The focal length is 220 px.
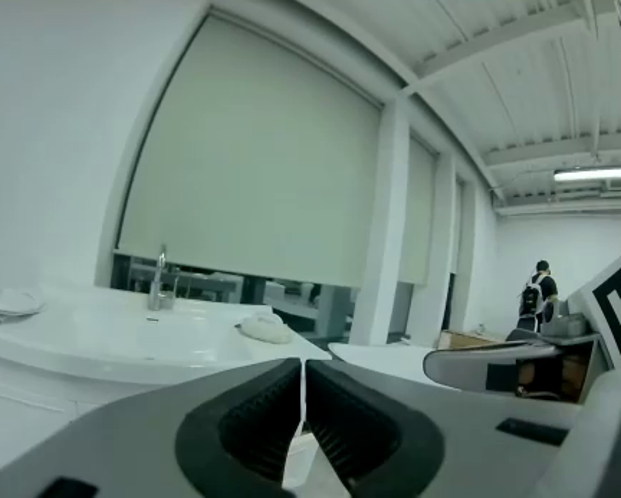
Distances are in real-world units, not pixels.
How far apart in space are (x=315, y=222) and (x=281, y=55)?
1198 millimetres

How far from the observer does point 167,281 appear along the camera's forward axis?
1416mm

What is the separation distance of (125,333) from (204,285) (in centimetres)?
109.7

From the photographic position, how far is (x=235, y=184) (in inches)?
43.35

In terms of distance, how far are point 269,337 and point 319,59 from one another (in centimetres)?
188.0

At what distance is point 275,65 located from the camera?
119.0 cm

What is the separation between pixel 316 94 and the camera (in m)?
1.371

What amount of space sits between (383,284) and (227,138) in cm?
137.7

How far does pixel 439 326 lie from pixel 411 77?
2.364 meters

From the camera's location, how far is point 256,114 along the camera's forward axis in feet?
3.756

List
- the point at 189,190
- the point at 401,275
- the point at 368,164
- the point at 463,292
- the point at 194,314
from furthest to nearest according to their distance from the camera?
the point at 463,292
the point at 401,275
the point at 368,164
the point at 189,190
the point at 194,314

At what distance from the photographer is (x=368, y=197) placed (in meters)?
1.652

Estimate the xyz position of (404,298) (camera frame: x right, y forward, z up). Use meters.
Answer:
(1.055, 2.303, -0.549)

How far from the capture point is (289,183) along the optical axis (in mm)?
1280

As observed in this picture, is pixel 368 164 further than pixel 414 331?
No

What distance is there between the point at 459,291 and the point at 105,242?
349.7cm

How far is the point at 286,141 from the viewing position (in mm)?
1259

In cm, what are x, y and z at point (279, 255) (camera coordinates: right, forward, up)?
(-18.0, 125.9, -3.8)

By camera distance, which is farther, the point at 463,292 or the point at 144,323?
the point at 463,292

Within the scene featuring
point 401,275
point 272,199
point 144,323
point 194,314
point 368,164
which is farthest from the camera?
point 401,275

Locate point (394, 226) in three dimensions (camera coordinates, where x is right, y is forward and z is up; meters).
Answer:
(0.637, 1.596, 0.170)

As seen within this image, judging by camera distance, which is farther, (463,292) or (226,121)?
(463,292)

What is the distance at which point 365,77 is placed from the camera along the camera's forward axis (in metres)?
1.492
